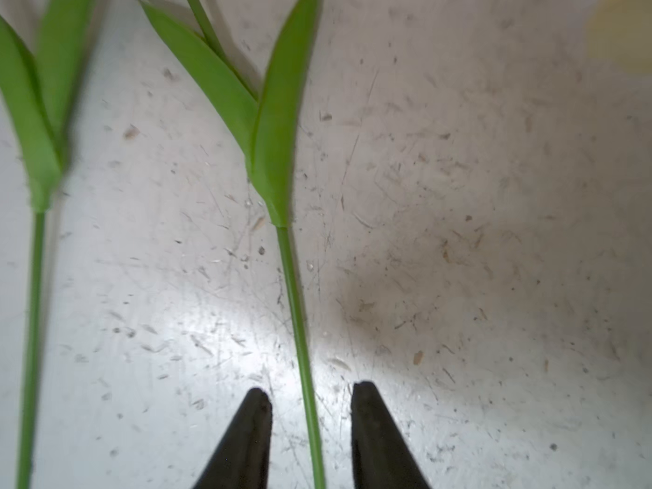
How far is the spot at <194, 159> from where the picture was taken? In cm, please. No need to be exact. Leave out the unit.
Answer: 15
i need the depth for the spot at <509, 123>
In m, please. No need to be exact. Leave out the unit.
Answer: 0.15
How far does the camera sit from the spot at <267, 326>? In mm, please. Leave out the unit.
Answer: 153
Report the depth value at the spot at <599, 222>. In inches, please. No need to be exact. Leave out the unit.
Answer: 6
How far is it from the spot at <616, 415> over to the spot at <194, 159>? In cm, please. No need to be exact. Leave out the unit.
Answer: 22
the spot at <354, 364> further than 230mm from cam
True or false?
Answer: False.
